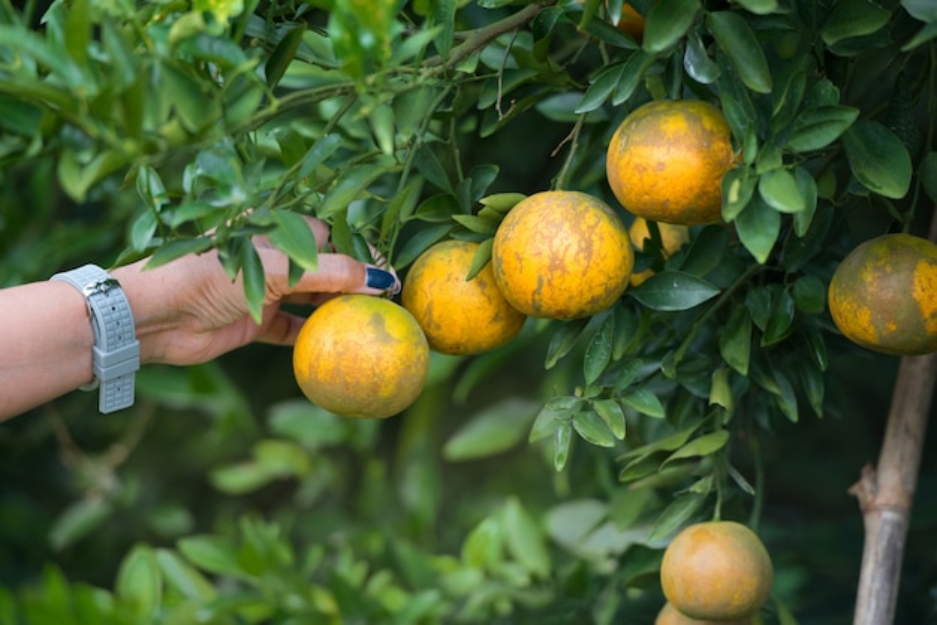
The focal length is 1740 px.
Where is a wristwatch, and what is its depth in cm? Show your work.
Pixel: (108, 335)
Edge pixels: (93, 265), (123, 407)
Apparent size = sqrt((123 - 93)**2 + (407 - 265)**2) = 145 px
Real size ~ 7.4 cm
Depth = focal length * real size / apparent size = 1740 * 7.4 / 145 = 88.8 cm
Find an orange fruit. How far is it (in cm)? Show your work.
Pixel: (562, 256)
Edge pixels: (491, 254), (633, 257)
Apparent size = sqrt((633 - 491)**2 + (257 - 254)**2) = 142 px
Real size ~ 6.3 cm
Depth = focal length * real size / apparent size = 1740 * 6.3 / 142 = 77.2 cm
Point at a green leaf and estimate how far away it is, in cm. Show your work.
Pixel: (674, 292)
Edge pixels: (629, 292), (717, 290)
Apparent size = sqrt((717 - 629)**2 + (292 - 290)**2) = 88 px
Real size ~ 4.1 cm
Depth = focal length * real size / apparent size = 1740 * 4.1 / 88 = 81.1 cm
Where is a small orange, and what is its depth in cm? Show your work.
Pixel: (361, 358)
Edge pixels: (294, 346), (428, 368)
Apparent size = sqrt((428 - 294)**2 + (368 - 346)**2) = 136 px
Real size ~ 6.3 cm
Depth = focal length * real size / apparent size = 1740 * 6.3 / 136 = 80.6 cm
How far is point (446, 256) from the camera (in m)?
0.83
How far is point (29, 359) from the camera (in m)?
0.88
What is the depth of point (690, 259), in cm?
83.9
